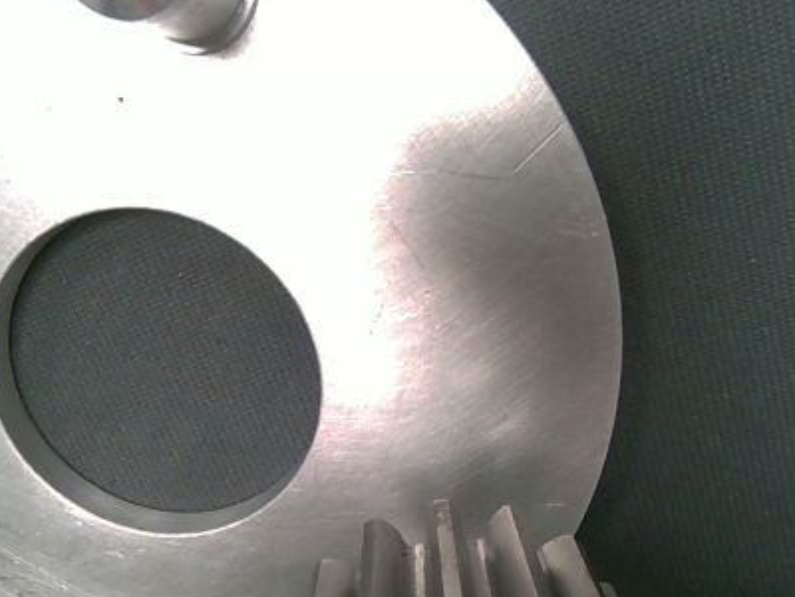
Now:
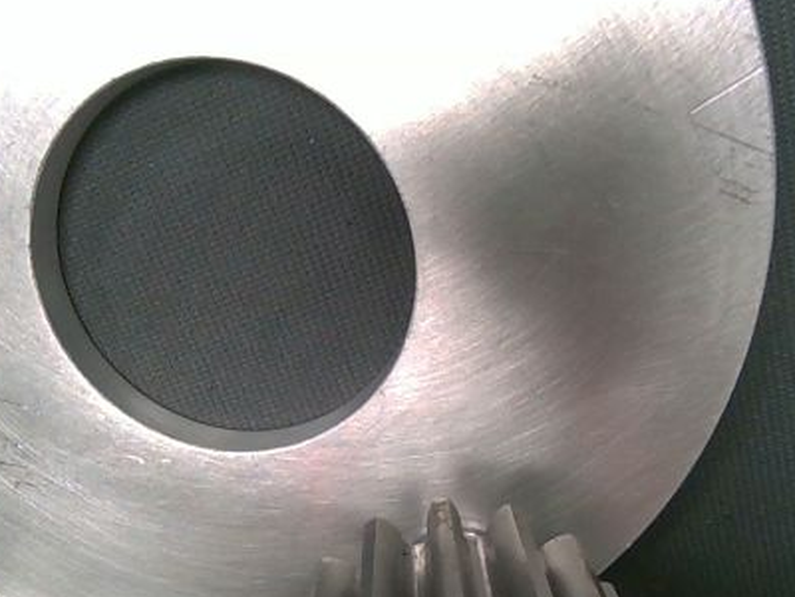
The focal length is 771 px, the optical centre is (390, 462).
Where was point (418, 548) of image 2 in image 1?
on the gripper
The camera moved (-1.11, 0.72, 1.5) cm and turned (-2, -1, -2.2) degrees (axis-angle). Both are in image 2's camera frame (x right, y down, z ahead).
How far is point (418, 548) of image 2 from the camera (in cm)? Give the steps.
In image 1: it moves with the camera, so can't triangulate
Estimated depth ≈ 9.5 cm
